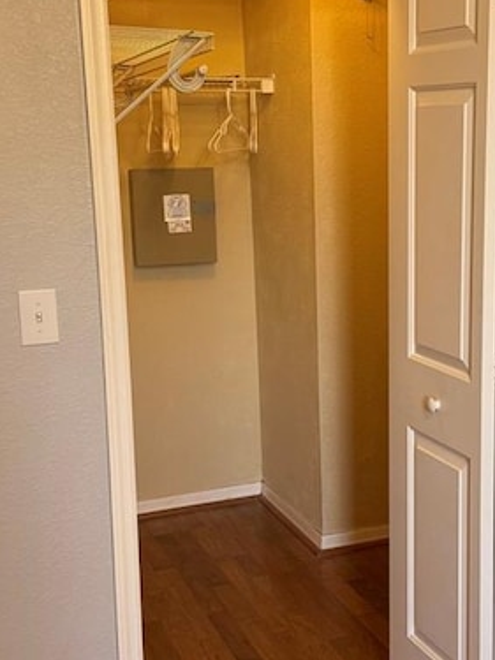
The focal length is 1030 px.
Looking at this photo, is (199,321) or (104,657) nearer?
(104,657)

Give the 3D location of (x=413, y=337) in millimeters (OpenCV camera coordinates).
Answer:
(436, 18, 2680)

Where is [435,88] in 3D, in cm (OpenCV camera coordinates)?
(46, -58, 246)

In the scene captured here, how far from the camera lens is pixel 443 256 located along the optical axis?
2490mm

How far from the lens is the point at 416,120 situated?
8.40 ft

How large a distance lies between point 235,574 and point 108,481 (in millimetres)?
1469

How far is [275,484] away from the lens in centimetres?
450

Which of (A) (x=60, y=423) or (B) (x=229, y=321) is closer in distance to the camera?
(A) (x=60, y=423)

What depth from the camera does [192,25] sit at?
4323mm

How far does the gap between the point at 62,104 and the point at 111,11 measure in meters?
2.01

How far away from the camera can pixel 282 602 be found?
3.62 meters

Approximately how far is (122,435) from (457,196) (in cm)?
99

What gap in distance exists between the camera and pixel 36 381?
8.02 feet

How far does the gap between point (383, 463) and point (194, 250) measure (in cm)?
118

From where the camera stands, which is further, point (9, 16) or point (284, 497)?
point (284, 497)

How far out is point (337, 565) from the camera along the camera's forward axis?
12.8 ft

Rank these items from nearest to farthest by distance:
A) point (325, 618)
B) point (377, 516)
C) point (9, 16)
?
point (9, 16) → point (325, 618) → point (377, 516)

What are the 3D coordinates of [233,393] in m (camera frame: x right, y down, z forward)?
(-0.06, 0.28, 4.54)

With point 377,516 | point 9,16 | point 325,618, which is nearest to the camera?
point 9,16

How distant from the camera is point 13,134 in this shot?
2344 mm

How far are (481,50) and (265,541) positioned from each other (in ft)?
8.05

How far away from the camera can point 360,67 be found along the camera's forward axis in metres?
3.82

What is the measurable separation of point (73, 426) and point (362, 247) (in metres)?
1.78
